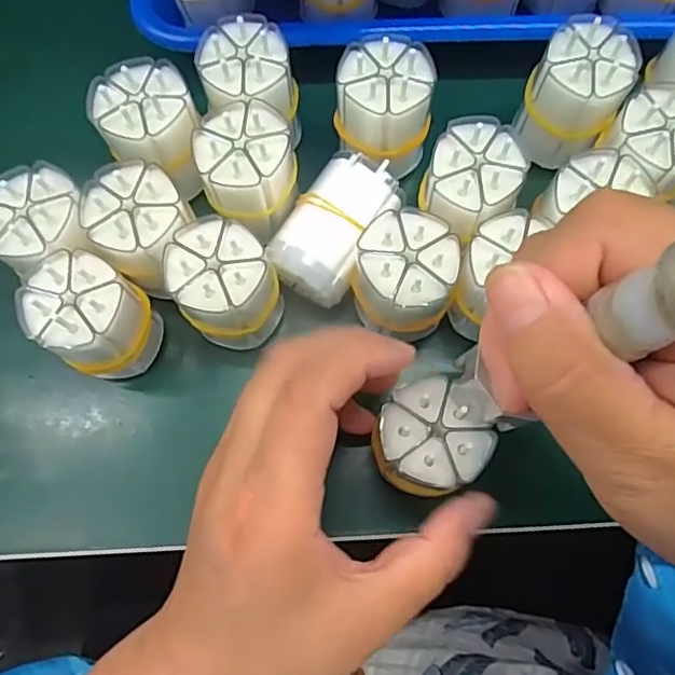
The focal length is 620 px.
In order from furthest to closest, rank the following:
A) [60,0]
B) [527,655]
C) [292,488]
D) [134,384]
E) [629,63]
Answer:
1. [60,0]
2. [527,655]
3. [134,384]
4. [629,63]
5. [292,488]

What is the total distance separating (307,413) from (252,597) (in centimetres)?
5.8

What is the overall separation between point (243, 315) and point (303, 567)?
0.333ft

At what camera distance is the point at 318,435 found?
190mm

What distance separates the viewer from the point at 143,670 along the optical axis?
0.215 meters

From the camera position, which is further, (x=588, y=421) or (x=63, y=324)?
(x=63, y=324)

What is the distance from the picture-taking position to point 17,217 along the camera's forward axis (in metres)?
0.237

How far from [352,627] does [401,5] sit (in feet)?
0.958

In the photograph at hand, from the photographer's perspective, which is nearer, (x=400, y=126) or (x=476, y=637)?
(x=400, y=126)

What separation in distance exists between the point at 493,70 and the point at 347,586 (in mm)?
241

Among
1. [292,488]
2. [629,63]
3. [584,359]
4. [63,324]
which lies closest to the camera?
[584,359]

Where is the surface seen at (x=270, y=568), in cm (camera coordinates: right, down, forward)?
(-2.0, 6.9, 18.5)

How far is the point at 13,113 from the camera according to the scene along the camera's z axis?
359 millimetres

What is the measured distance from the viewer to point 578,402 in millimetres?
138

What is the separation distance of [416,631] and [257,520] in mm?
208

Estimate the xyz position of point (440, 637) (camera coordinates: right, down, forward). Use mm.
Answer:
(57, 165, 342)

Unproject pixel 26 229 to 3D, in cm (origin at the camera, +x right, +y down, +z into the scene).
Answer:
(-11.9, -4.1, 23.8)

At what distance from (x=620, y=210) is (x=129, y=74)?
202 millimetres

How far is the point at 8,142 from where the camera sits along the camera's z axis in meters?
0.351

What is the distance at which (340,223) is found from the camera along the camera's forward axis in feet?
0.851

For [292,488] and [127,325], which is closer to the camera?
[292,488]

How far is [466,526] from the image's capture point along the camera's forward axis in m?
0.209

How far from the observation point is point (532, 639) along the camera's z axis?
358mm
